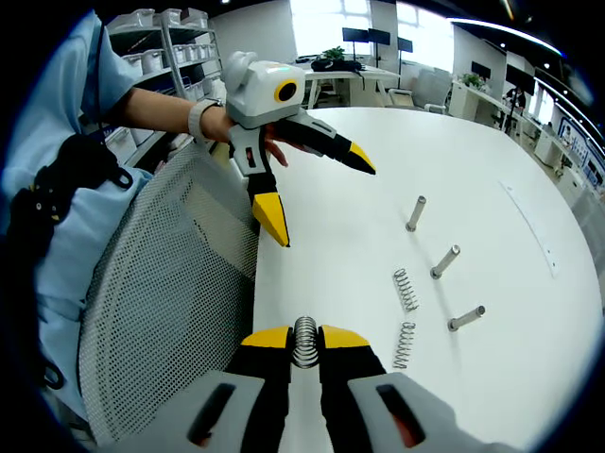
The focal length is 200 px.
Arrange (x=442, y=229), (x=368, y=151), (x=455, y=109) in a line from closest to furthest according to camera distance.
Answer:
1. (x=442, y=229)
2. (x=368, y=151)
3. (x=455, y=109)

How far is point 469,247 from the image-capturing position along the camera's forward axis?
231 mm

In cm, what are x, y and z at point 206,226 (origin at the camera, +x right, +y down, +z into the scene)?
(-14.3, -0.8, 25.8)

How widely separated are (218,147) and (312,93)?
4.525 feet

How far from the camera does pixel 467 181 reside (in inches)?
12.62

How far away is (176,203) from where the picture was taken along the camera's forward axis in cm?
21.2

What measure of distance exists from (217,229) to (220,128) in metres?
0.147

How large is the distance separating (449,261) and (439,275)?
3.3 centimetres

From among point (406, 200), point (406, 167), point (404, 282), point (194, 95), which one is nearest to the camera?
point (404, 282)

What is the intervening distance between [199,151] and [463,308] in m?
0.418

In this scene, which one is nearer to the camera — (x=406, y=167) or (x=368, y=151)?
(x=406, y=167)

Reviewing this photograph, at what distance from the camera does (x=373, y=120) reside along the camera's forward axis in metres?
0.523

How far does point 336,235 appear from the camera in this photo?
274mm

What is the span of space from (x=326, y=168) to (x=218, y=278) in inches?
10.94

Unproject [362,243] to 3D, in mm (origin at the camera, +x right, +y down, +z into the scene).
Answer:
(76, 14, 262)

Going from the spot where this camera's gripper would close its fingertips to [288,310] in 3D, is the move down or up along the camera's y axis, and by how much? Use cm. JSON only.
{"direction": "down", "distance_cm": 2.9}

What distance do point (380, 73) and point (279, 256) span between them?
220.1 cm

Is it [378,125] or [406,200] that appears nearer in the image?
[406,200]

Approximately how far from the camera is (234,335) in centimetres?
22.5

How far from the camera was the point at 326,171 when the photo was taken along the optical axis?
368mm

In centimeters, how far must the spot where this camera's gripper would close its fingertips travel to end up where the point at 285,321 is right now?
9.6

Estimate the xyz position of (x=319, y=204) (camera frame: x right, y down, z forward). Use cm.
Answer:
(2.0, -4.5, 31.4)

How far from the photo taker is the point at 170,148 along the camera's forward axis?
4.855 feet

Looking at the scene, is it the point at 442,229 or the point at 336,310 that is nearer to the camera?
the point at 336,310

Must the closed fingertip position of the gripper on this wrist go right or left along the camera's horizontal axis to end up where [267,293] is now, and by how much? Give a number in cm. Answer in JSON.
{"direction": "left", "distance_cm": 5.2}

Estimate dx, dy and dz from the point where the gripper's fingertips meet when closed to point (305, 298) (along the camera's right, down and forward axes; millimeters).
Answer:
(-5, 16, 98)

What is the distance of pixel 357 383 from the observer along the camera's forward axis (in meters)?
0.051
